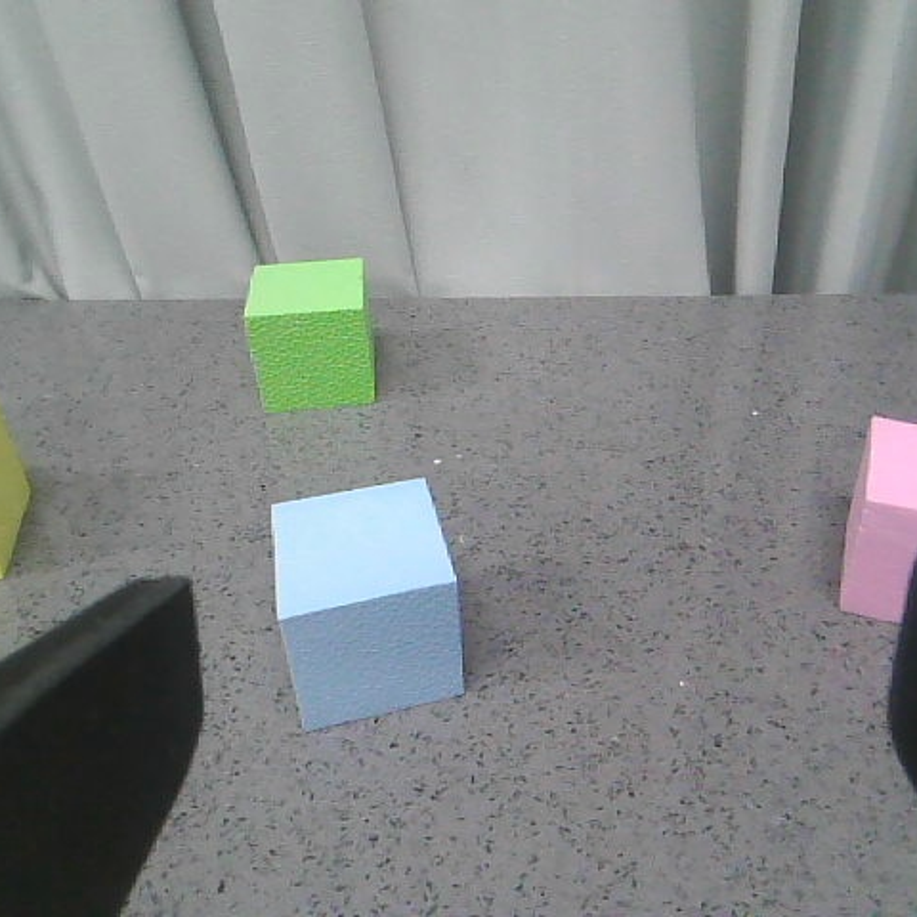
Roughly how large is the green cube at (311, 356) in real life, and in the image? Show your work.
Real size: about 8.3 cm
Edges: (303, 261), (316, 408)
Size in pixels = sqrt((316 - 303)^2 + (408 - 261)^2) = 148 px
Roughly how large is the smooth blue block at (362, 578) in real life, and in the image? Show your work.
Real size: about 8.3 cm
Edges: (347, 491), (386, 711)
Size in pixels = sqrt((386 - 347)^2 + (711 - 491)^2) = 223 px
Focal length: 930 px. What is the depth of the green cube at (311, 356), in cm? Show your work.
Distance from the camera = focal length * real size / size in pixels = 930 * 8.3 / 148 = 52.2 cm
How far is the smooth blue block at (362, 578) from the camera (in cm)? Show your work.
Distance from the camera = focal length * real size / size in pixels = 930 * 8.3 / 223 = 34.6 cm
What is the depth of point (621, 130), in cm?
56.9
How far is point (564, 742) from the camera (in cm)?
33.9
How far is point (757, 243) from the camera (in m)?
0.62
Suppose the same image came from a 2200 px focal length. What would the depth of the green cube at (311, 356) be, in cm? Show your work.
Distance from the camera = focal length * real size / size in pixels = 2200 * 8.3 / 148 = 123.4 cm
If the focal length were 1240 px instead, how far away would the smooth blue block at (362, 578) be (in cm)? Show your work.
Distance from the camera = focal length * real size / size in pixels = 1240 * 8.3 / 223 = 46.2 cm
